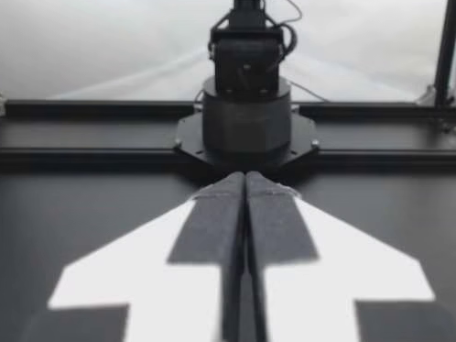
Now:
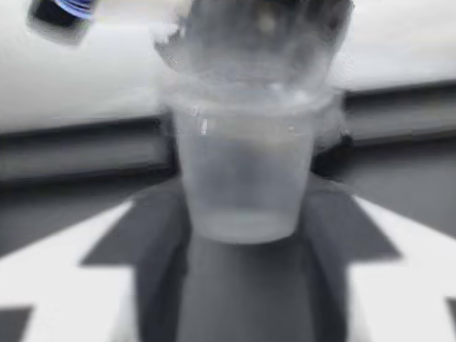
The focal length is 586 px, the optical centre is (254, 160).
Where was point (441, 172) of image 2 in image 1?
[383, 185]
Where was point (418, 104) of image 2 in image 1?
[376, 123]
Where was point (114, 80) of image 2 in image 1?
[123, 61]
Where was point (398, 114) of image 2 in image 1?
[359, 129]
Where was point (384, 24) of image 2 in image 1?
[359, 45]
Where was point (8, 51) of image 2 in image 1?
[35, 27]
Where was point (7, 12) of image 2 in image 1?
out of view
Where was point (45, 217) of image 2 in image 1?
[74, 184]
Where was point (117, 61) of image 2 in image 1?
[128, 46]
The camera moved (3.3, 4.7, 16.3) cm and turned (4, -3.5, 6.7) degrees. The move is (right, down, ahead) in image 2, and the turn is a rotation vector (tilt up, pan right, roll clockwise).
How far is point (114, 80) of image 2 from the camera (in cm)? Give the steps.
Match in image 1: (123, 61)
Lens distortion: small
With the camera's turn undone = (123, 61) rotated by (-4, 3.5, -6.7) degrees = (153, 117)
Shift in x = 153 - 114 = 39 px
Pixels from centre = 153 - 254 = -101 px
Depth = (focal length * move right - pixels from centre * move ahead) / shift = (586 * 3.3 - (-101) * 16.3) / 39 = (1933.8 - (-1646.3)) / 39 = 3580.1 / 39 = 91.8 cm
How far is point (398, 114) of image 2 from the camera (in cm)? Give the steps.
Match in image 1: (359, 129)
Lens distortion: small
With the camera's turn undone = (359, 129) rotated by (-4, 3.5, -6.7) degrees = (394, 155)
Shift in y = 155 - 114 = 41 px
Pixels from centre = 155 - 160 = -5 px
Depth = (focal length * move down - pixels from centre * move ahead) / shift = (586 * 4.7 - (-5) * 16.3) / 41 = (2754.2 - (-81.5)) / 41 = 2835.7 / 41 = 69.2 cm
